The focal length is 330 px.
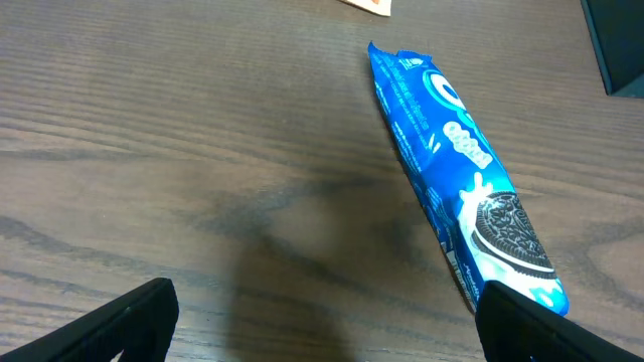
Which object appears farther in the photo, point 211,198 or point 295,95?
point 295,95

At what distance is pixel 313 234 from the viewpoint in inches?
7.67

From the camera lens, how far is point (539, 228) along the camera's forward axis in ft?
0.661

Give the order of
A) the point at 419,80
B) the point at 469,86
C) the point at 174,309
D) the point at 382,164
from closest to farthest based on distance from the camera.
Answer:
the point at 174,309, the point at 419,80, the point at 382,164, the point at 469,86

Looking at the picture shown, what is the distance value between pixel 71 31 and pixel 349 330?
0.947 ft

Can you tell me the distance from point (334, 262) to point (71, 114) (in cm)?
20.1

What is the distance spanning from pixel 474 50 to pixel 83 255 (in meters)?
0.300

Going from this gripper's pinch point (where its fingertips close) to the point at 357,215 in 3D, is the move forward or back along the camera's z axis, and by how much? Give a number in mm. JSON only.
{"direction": "forward", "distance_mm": 105}

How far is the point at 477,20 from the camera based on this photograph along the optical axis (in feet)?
0.862

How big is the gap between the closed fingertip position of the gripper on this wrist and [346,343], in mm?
96

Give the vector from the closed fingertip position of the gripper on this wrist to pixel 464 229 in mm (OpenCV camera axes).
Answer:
(71, -10, 69)

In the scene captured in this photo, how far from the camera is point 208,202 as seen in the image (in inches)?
7.86

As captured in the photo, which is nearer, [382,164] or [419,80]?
[419,80]

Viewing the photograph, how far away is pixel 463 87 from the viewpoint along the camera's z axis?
0.238m

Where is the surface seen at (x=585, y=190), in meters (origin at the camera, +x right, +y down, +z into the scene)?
(0.171, 0.006, 0.212)

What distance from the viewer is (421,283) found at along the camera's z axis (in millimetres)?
187

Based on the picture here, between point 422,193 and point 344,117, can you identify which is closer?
point 422,193

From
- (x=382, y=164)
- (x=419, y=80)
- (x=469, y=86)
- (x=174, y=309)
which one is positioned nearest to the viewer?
(x=174, y=309)

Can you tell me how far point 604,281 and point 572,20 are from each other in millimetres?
210

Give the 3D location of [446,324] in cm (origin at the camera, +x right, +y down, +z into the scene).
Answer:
(6.7, 7.9, 18.0)

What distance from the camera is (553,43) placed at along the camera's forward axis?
25.7 centimetres

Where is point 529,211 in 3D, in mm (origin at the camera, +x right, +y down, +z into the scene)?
(130, 19, 205)

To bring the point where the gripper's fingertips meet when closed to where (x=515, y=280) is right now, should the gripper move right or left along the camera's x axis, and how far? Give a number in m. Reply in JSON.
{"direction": "right", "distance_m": 0.089}

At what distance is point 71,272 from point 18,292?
27 millimetres

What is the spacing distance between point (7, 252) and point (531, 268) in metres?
0.279

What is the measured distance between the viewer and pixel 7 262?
18.3 cm

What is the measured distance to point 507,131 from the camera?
0.741ft
